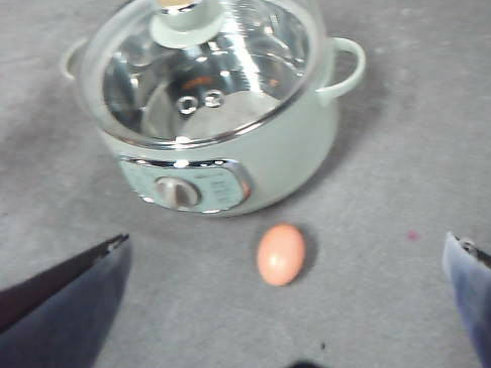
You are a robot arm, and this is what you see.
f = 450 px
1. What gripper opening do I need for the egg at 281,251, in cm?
Around 4.2 cm, I'd say.
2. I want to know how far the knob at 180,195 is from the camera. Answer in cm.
The depth is 40.0 cm.
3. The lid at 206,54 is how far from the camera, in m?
0.502 m or so.
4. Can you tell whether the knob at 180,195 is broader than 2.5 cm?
Yes.
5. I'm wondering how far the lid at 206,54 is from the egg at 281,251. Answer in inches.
roughly 9.3 in
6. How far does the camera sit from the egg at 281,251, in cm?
Somewhere near 40.8 cm.
